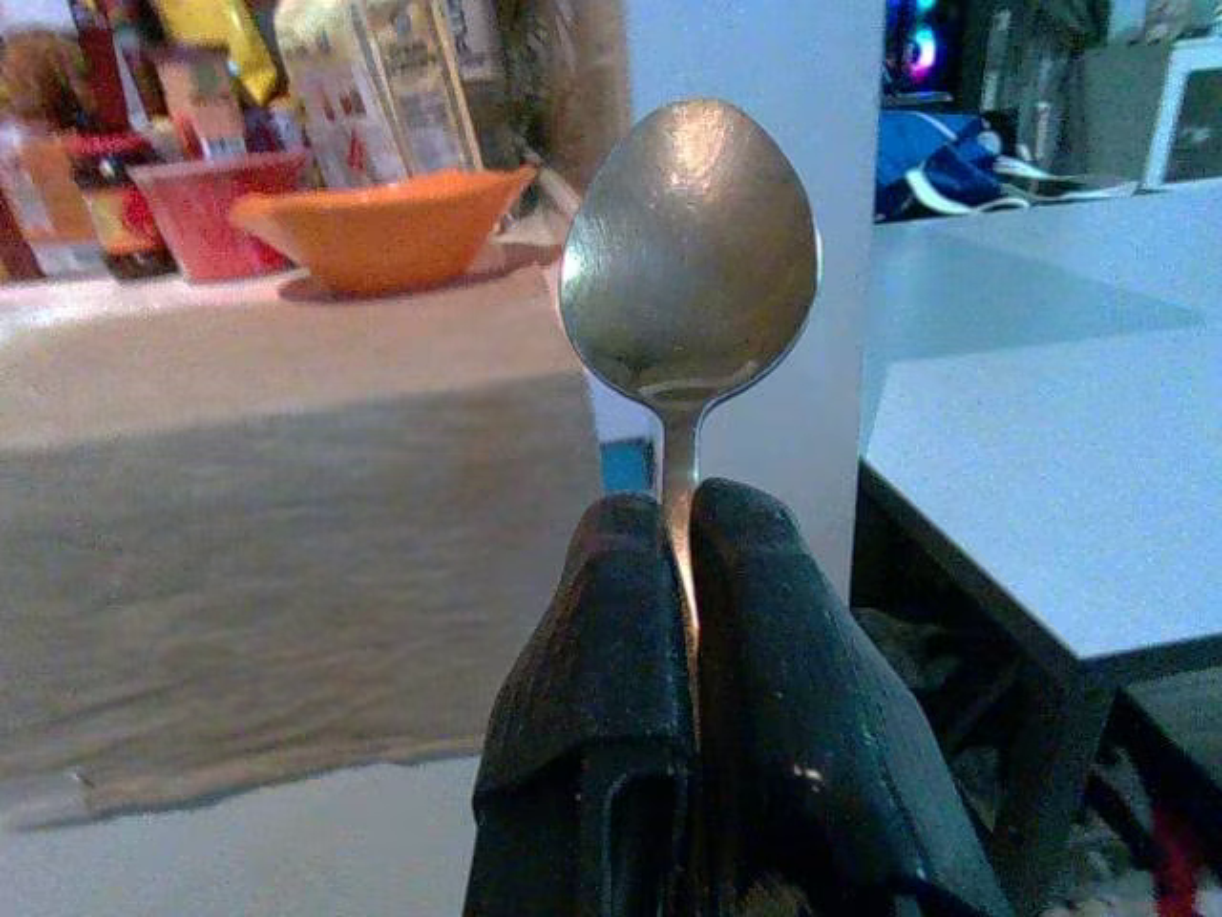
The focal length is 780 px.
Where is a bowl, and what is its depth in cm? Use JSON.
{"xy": [188, 195], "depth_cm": 53.4}
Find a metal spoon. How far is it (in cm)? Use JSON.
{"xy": [690, 272], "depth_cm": 12.0}
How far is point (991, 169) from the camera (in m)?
1.077
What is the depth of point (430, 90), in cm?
55.8
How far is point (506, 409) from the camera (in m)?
0.298
